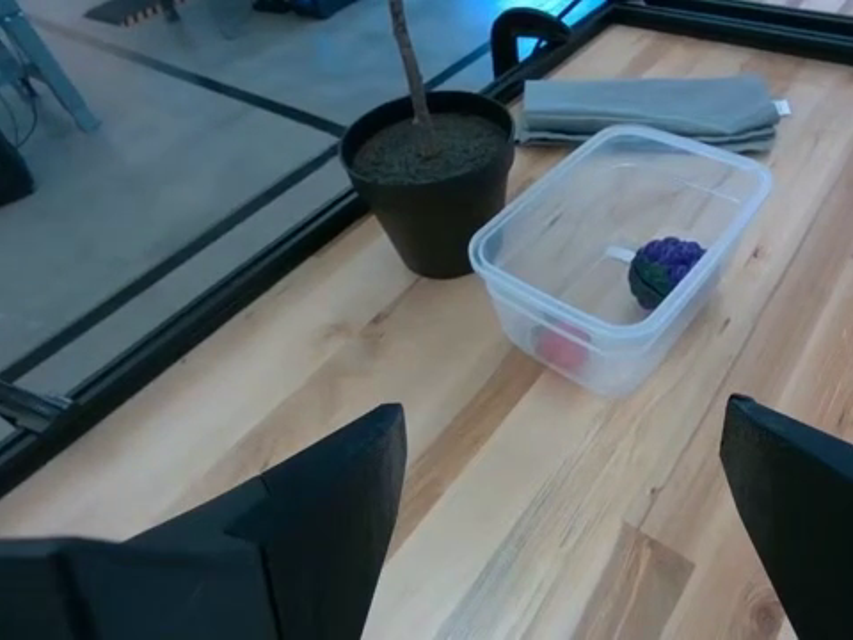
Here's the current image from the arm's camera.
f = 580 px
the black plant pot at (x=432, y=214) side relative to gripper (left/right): left
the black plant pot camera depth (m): 0.376
